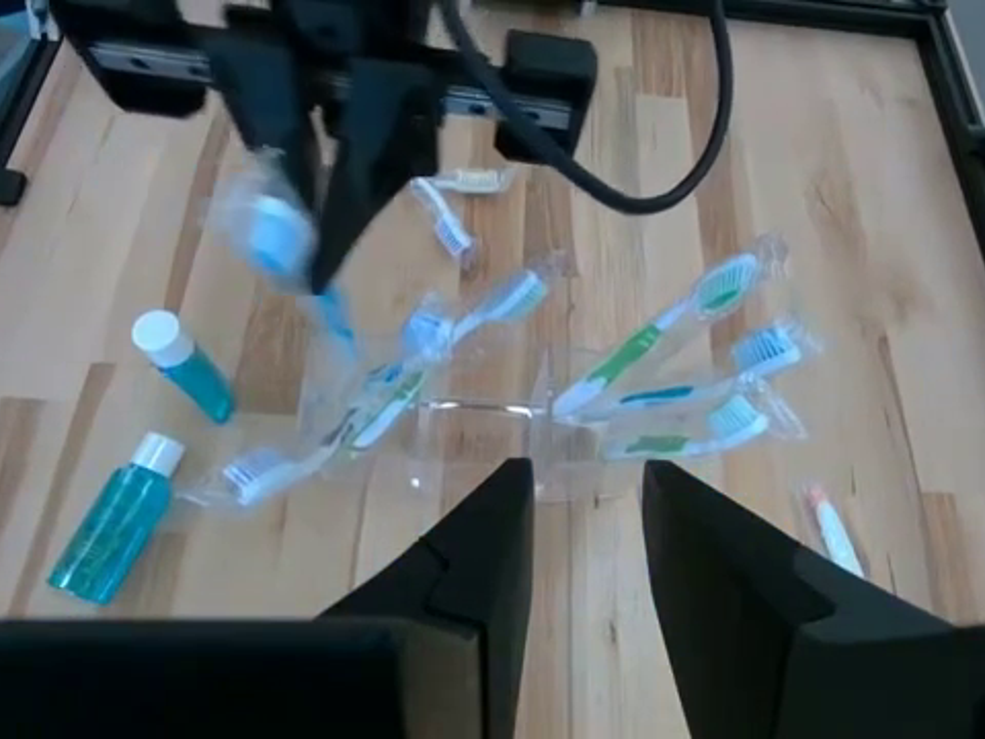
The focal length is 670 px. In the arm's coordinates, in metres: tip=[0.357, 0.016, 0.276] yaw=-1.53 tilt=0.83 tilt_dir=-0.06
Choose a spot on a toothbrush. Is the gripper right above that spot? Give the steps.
Toothbrush: at (723, 286)
Going straight down, the gripper lands at: (490, 638)
Gap right in the picture ≈ 0.081 m
Gap up in the picture ≈ 0.118 m
Picture right, in the arm's axes = (cos(yaw), sin(yaw)) = (cos(-1.53), sin(-1.53)) = (0.041, -0.999)
Picture up, in the arm's axes = (-sin(yaw), cos(yaw)) = (0.999, 0.041)
Move = gap right · picture right + gap up · picture up = 0.081 · (0.041, -0.999) + 0.118 · (0.999, 0.041) = (0.121, -0.076) m
Target = tip + move = (0.357, 0.016) + (0.121, -0.076) = (0.478, -0.060) m
Length of the move = √(0.121² + (-0.076)²) = 0.143 m
Lined up (within 0.02 m)? 0.143 ≥ 0.02, so no
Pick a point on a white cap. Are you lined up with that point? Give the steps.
White cap: at (167, 345)
Going straight down, the gripper lands at: (490, 638)
Gap right in the picture ≈ -0.165 m
Gap up in the picture ≈ 0.123 m
Picture right, in the arm's axes = (cos(yaw), sin(yaw)) = (cos(-1.53), sin(-1.53)) = (0.041, -0.999)
Picture up, in the arm's axes = (-sin(yaw), cos(yaw)) = (0.999, 0.041)
Move = gap right · picture right + gap up · picture up = -0.165 · (0.041, -0.999) + 0.123 · (0.999, 0.041) = (0.116, 0.170) m
Target = tip + move = (0.357, 0.016) + (0.116, 0.170) = (0.473, 0.186) m
Length of the move = √(0.116² + 0.170²) = 0.206 m
Lined up (within 0.02 m)? 0.206 ≥ 0.02, so no
